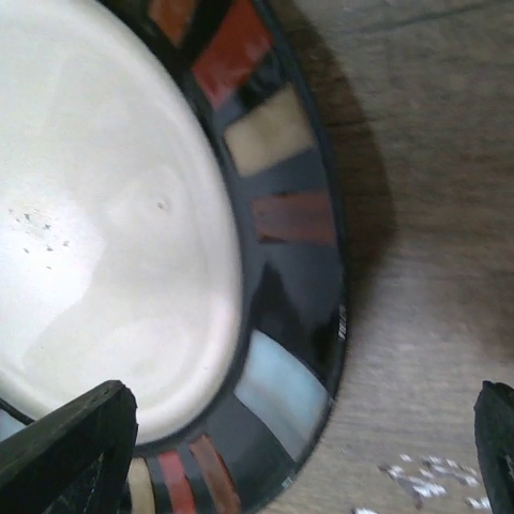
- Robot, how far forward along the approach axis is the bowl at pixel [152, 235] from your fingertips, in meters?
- About 0.04 m, forward only.
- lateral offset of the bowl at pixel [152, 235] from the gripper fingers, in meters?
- I'd say 0.05 m left.
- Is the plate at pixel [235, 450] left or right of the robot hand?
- left
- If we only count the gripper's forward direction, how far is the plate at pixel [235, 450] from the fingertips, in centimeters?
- Estimated 2 cm.
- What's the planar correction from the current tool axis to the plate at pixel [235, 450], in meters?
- You'd move 0.02 m left and 0.04 m down.
